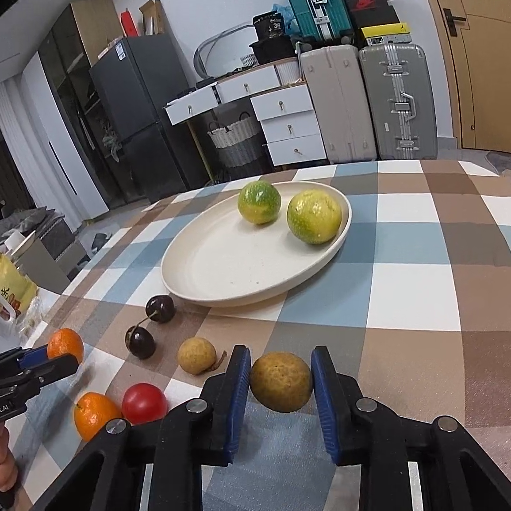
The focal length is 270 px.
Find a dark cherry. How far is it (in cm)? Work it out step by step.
Location: (159, 309)
Opposite edges: (157, 295), (163, 323)
Size in the image = sqrt((163 - 157)^2 + (323 - 295)^2) = 29 px
Physical size: about 2.8 cm
Depth = focal length * physical size / size in the image = 270 * 2.8 / 29 = 26.1 cm
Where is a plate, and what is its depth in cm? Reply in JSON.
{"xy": [223, 260], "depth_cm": 30.9}
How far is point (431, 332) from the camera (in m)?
0.172
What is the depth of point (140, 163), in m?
2.105
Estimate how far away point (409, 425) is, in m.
0.070
